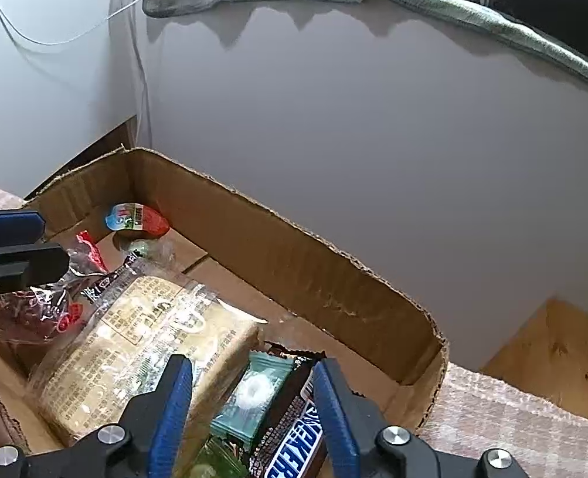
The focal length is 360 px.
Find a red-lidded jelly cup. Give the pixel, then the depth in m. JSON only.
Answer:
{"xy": [136, 218], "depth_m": 0.248}

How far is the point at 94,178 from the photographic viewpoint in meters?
0.24

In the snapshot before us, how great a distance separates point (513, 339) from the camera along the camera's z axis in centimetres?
70.8

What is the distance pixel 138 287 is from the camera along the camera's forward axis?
0.590ft

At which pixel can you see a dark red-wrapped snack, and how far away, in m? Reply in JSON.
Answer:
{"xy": [31, 309], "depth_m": 0.154}

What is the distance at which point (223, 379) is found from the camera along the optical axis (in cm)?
16.1

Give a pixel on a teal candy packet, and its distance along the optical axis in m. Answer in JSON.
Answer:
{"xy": [254, 397], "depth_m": 0.150}

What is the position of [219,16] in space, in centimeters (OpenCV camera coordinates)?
(-11.3, -38.3, 52.3)

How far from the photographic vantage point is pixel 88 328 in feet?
0.52

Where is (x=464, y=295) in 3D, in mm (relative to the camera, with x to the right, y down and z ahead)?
(366, 111, 705)

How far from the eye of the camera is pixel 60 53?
1.496 ft

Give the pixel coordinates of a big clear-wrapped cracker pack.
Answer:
(142,338)

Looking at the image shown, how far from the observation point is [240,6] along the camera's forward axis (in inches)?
19.74

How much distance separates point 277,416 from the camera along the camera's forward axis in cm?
14.8

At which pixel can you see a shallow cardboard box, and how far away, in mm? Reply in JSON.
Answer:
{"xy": [306, 250], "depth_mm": 202}

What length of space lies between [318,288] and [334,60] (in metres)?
0.44

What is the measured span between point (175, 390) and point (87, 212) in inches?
8.16

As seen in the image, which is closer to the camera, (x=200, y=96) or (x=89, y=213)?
(x=89, y=213)

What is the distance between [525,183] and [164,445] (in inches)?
24.69

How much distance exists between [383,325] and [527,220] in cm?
52.2

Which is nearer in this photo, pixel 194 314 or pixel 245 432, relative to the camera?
pixel 245 432
